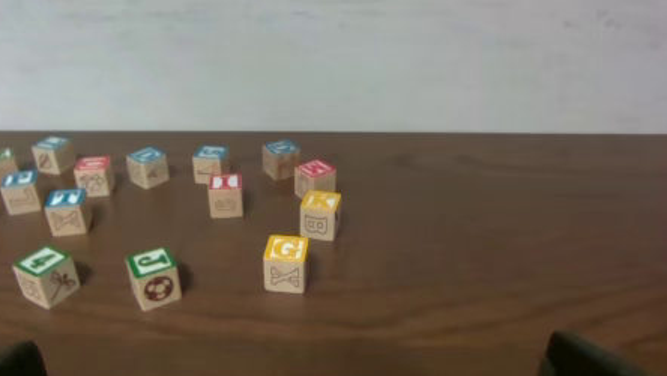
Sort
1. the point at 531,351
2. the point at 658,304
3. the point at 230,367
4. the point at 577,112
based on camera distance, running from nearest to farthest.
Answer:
the point at 230,367
the point at 531,351
the point at 658,304
the point at 577,112

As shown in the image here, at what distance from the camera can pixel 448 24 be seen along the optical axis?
570mm

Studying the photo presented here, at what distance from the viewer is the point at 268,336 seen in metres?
0.32

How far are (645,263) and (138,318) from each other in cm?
39.0

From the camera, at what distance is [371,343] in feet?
1.04

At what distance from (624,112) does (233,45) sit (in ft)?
1.57

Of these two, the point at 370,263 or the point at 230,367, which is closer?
the point at 230,367

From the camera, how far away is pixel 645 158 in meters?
0.58

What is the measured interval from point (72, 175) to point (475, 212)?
41.4 cm

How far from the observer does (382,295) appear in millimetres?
359

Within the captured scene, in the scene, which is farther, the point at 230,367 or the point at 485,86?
the point at 485,86

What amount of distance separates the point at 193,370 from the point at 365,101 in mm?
406

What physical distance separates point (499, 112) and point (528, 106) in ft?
0.11

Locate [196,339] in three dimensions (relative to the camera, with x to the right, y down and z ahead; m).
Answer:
(-0.091, 0.100, 0.312)

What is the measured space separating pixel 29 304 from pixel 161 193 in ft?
0.56

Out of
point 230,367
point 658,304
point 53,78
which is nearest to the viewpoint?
point 230,367

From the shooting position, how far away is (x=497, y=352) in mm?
317

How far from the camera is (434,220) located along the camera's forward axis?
0.45 m

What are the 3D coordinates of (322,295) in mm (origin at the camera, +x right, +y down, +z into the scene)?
(-9, 79, 355)

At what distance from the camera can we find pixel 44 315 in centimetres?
32.2

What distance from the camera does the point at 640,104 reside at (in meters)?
0.63

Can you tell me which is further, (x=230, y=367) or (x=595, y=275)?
(x=595, y=275)

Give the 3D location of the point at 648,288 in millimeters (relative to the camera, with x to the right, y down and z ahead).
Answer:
(232, 74, 380)
